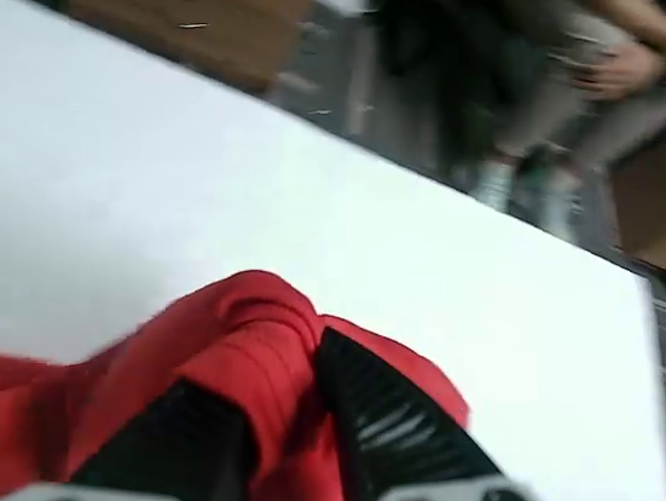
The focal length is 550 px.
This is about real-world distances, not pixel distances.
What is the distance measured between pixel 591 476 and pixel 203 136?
41.7 cm

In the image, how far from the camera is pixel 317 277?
424 mm

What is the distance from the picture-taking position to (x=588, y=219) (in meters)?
1.80

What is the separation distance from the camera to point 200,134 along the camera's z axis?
0.43 m

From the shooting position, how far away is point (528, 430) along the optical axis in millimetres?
450

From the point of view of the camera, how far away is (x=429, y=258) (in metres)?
0.47

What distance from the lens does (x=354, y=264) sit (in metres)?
0.44

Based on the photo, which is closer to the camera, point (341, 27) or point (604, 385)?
point (604, 385)

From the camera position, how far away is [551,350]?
0.49m

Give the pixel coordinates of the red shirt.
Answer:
[250,360]

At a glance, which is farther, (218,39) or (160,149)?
(218,39)

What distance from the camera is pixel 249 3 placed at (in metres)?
1.18

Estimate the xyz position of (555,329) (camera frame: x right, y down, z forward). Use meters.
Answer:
(0.199, 0.071, 0.501)

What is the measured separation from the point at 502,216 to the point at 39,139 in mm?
398

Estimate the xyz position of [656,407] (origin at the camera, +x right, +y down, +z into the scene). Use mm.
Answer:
(297, 144, 516)

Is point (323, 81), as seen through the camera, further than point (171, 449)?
Yes

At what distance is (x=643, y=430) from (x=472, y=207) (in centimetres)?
24.8

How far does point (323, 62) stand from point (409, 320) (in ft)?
4.28
